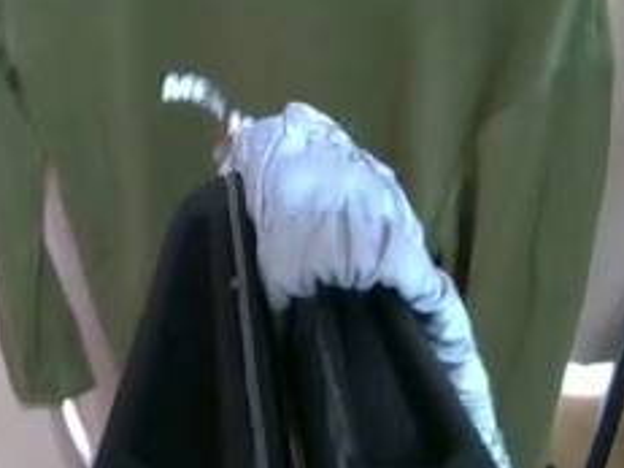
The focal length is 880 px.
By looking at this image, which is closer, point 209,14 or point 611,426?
point 209,14

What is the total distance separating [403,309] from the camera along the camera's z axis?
10.1cm

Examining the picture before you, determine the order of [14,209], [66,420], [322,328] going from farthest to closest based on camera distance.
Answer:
[66,420]
[14,209]
[322,328]

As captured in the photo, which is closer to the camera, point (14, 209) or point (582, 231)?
point (582, 231)

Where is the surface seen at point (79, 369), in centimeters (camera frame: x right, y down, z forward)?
(-23.1, 13.3, 84.1)

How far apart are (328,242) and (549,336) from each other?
47.5 cm

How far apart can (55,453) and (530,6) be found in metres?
0.795

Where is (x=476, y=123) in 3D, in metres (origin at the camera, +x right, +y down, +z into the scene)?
(0.082, -0.057, 0.470)

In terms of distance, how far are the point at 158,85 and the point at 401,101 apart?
16.9cm

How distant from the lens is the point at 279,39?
1.630 ft

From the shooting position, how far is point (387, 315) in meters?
0.100

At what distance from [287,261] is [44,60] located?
20.41 inches

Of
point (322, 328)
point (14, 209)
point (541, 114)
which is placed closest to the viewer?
point (322, 328)

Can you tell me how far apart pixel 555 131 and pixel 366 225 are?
37.2 centimetres

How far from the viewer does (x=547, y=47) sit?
0.431 m

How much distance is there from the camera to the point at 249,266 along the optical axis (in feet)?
0.340

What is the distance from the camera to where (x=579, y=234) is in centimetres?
50.3

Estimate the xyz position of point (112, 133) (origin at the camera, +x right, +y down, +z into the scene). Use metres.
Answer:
(-0.141, -0.070, 0.598)

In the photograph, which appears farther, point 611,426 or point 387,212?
point 611,426

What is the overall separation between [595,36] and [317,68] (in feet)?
0.476

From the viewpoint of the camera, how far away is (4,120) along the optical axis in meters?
0.629

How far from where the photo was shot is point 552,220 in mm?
492

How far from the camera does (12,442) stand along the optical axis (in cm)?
99.2
